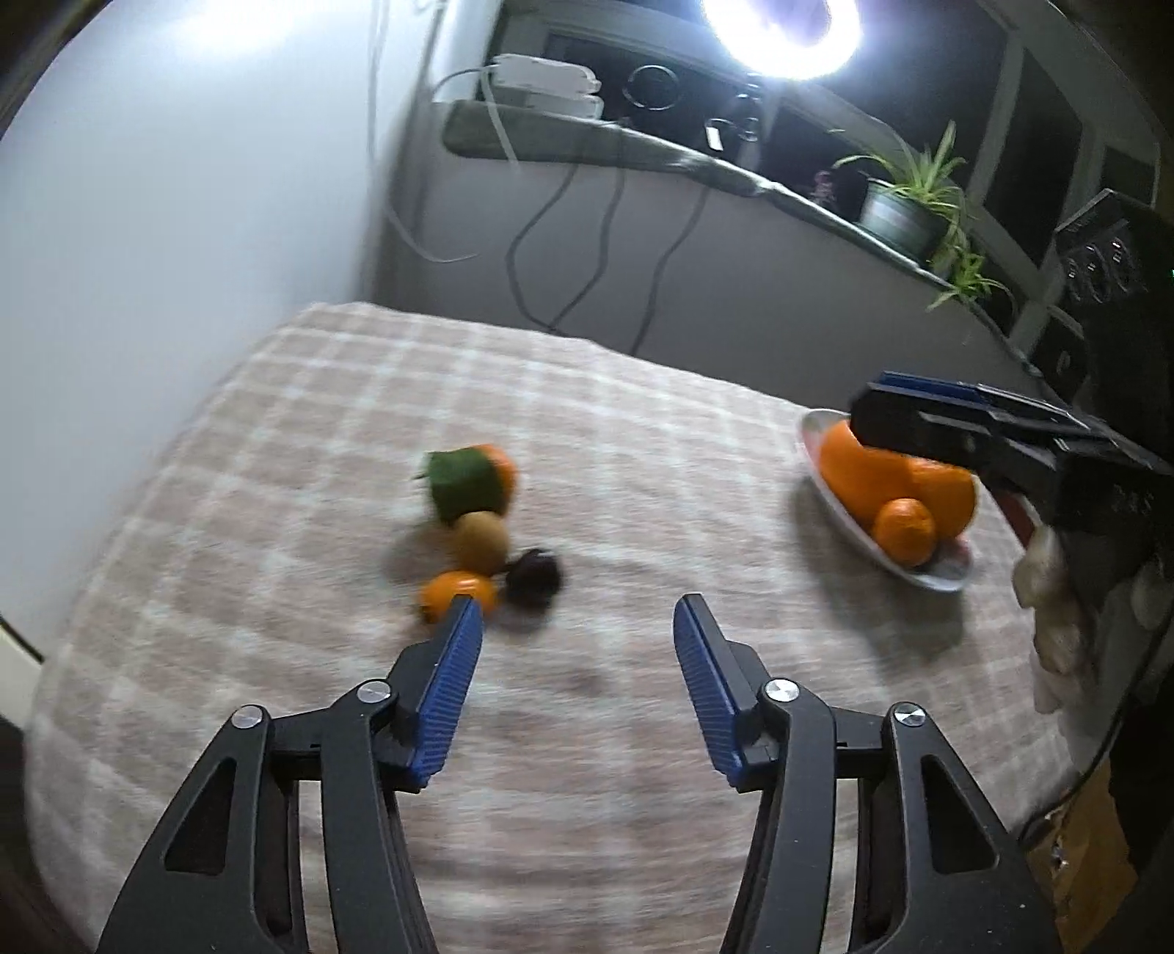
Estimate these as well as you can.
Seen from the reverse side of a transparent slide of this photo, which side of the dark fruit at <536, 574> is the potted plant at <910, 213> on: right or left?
left
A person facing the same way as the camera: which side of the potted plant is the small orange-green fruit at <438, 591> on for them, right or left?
left
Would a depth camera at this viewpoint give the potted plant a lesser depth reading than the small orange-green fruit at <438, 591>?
no
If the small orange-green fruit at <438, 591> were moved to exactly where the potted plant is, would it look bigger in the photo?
no
